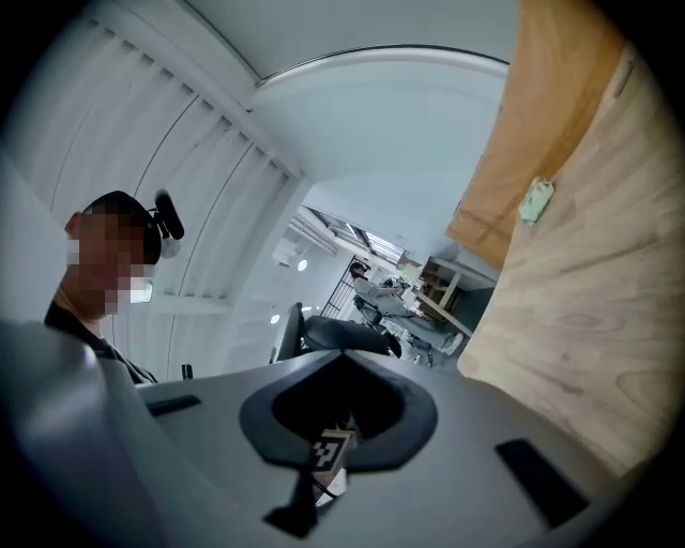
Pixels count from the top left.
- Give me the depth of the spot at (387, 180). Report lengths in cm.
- I'd say 113.5 cm.
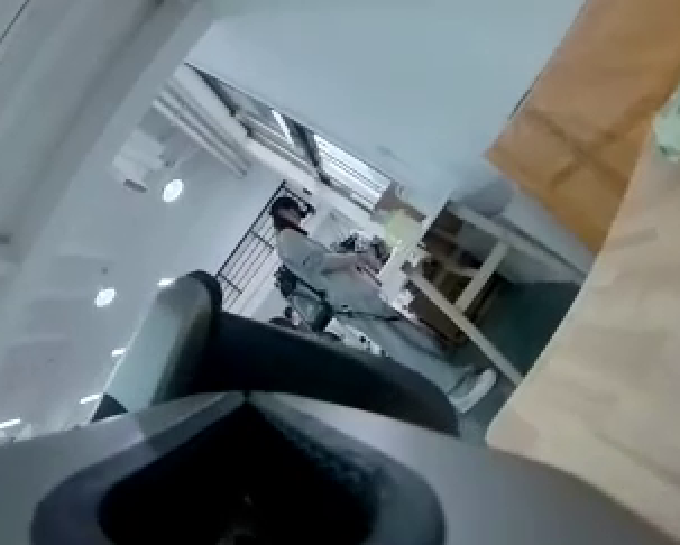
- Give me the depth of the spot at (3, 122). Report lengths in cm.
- I'd say 101.1 cm.
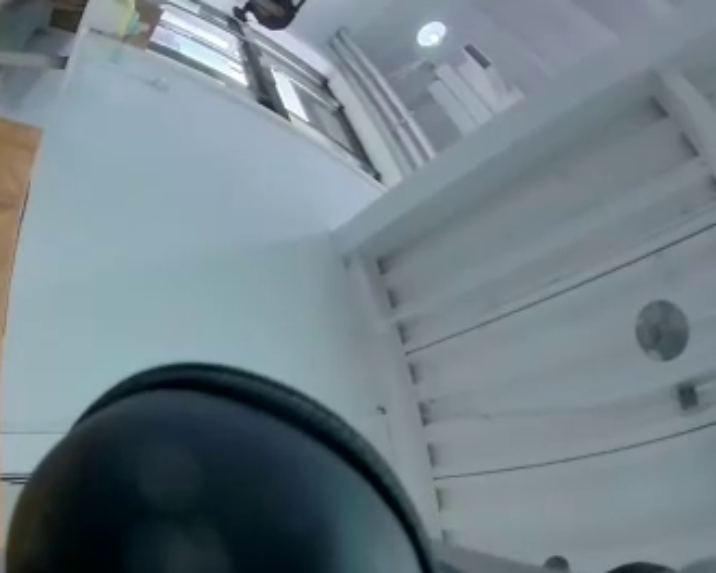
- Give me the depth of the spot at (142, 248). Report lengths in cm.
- I'd say 99.3 cm.
